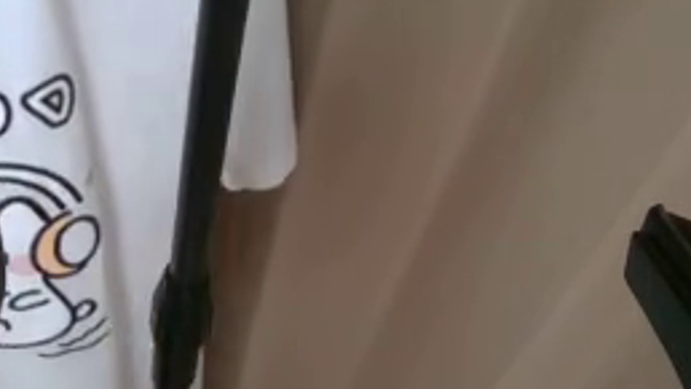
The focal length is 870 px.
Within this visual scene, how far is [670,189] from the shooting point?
25.07 inches

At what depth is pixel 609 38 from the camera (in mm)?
585

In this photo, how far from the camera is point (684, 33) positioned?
567 mm

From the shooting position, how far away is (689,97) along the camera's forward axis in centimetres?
59.4

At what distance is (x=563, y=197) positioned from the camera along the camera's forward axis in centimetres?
67.7

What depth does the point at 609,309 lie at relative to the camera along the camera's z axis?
0.728 m

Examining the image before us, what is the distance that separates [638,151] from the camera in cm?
63.1

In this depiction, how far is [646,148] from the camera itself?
0.629 meters
